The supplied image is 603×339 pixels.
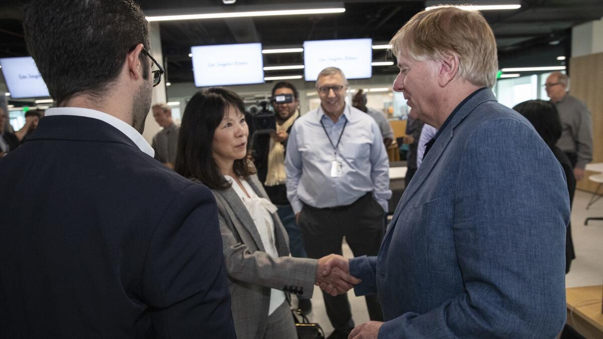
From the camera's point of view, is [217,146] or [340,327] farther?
[340,327]

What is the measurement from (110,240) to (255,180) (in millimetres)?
1263

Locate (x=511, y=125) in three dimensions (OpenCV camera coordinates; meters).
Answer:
(0.45, -0.09, 0.84)

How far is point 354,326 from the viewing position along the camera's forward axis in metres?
2.86

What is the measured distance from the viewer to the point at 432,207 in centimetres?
92

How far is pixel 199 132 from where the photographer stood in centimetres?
165

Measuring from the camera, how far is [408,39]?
109 cm

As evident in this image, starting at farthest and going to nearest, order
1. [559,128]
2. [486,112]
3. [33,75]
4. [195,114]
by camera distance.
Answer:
[33,75], [559,128], [195,114], [486,112]

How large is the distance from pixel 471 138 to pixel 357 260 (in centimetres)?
79

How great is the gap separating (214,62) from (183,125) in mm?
4268

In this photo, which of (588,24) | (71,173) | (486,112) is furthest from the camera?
(588,24)

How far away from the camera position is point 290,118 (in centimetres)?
368

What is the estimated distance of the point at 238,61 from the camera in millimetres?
5648

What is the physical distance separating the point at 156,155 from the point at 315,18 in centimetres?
643

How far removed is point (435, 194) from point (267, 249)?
0.95m

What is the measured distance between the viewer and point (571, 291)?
7.36 feet

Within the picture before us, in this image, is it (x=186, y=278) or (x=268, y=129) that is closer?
(x=186, y=278)

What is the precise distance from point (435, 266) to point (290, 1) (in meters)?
5.38

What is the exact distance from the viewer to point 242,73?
5.67 metres

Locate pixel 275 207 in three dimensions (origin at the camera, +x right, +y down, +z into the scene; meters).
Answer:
(-0.12, 0.18, 1.83)

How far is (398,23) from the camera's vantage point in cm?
1101

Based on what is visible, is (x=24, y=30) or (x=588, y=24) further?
(x=588, y=24)

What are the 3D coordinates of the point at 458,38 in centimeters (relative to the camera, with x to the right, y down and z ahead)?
(39, -33, 98)
